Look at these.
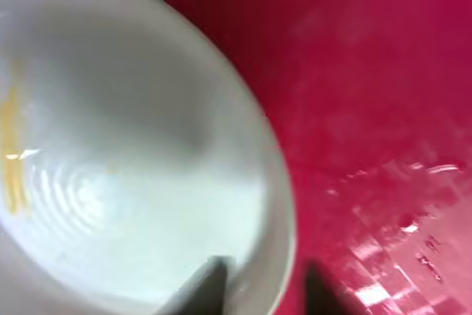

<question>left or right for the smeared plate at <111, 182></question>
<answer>left</answer>
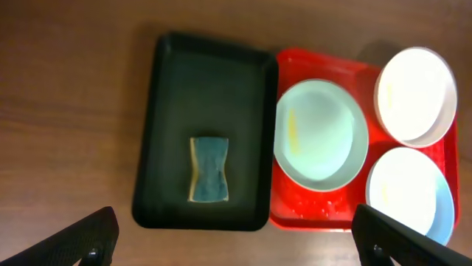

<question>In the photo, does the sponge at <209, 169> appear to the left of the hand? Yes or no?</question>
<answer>yes</answer>
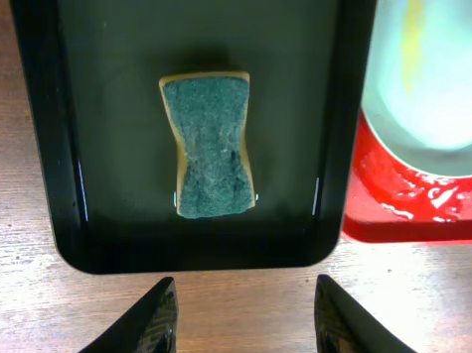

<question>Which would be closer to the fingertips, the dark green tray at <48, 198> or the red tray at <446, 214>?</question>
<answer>the dark green tray</answer>
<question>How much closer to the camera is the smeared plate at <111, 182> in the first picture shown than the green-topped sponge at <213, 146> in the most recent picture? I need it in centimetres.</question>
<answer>8.4 cm</answer>
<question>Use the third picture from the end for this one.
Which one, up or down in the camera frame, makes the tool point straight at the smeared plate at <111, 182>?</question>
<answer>up</answer>
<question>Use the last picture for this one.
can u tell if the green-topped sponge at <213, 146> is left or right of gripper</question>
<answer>left</answer>
